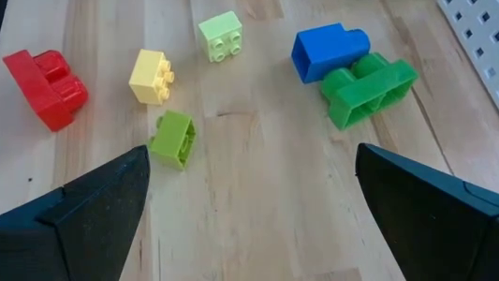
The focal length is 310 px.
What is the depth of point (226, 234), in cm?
20.9
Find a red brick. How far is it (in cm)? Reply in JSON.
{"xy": [46, 86], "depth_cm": 22.7}
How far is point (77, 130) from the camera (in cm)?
24.5
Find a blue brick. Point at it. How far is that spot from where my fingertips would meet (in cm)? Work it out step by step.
Where the fingertips would meet: at (261, 162), depth: about 10.9 cm
Blue brick: at (329, 49), depth: about 23.8 cm
Ahead = object depth - fingertip depth = 23.8 - 10.9 = 12.9 cm
Right of the fingertips: about 6.5 cm
Down from the fingertips: about -6.7 cm
Straight-line distance = sqrt(ahead^2 + right^2 + down^2) = sqrt(12.9^2 + 6.5^2 + (-6.7)^2) = 15.9 cm
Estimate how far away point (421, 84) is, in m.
0.26
